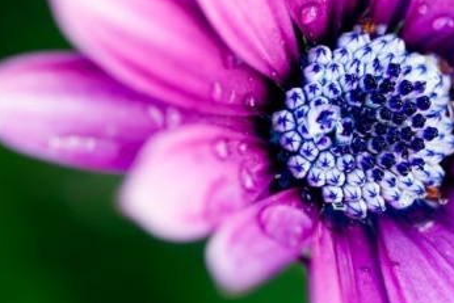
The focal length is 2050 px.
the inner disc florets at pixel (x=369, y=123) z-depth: 146 mm.
